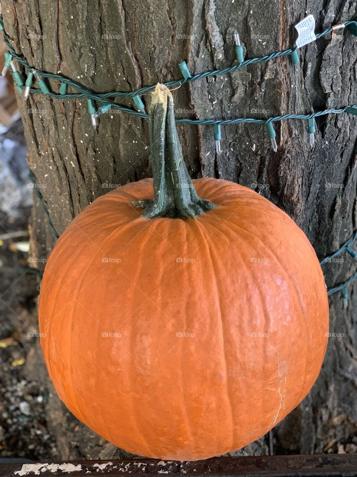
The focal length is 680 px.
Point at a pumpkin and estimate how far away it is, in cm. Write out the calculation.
Pixel: (182, 311)
Edge pixels: (159, 85), (199, 457)
Size in the image = √((199 - 159)² + (457 - 85)²) = 374 px
Real size ≈ 33.9 cm
Distance = focal length · real size / size in the image = 680 · 33.9 / 374 = 61.6 cm
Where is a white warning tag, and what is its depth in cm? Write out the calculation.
Pixel: (305, 31)
Edge pixels: (300, 47), (309, 15)
Size in the image = √((309 - 300)² + (47 - 15)²) = 33 px
Real size ≈ 3.6 cm
Distance = focal length · real size / size in the image = 680 · 3.6 / 33 = 74.2 cm
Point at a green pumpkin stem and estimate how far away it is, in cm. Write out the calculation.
Pixel: (169, 166)
Edge pixels: (156, 86), (177, 217)
Size in the image = √((177 - 156)² + (217 - 86)²) = 133 px
Real size ≈ 12.7 cm
Distance = focal length · real size / size in the image = 680 · 12.7 / 133 = 64.9 cm
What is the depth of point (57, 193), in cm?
83.9
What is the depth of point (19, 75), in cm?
77.4
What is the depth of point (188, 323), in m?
0.595
